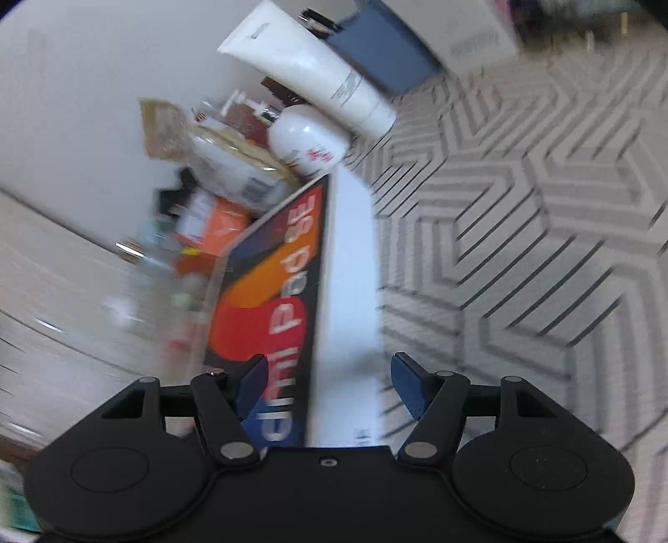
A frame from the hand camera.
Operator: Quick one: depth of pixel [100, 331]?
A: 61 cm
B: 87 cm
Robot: B: 87 cm
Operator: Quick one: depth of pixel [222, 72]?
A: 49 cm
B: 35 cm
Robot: B: 35 cm
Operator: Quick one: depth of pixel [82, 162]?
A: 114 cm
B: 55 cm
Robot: B: 55 cm
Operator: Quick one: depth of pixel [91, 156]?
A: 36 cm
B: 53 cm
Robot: B: 53 cm
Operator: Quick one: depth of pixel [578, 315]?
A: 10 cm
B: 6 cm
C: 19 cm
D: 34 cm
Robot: A: 10 cm
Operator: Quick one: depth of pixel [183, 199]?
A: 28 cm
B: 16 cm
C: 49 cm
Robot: C: 49 cm
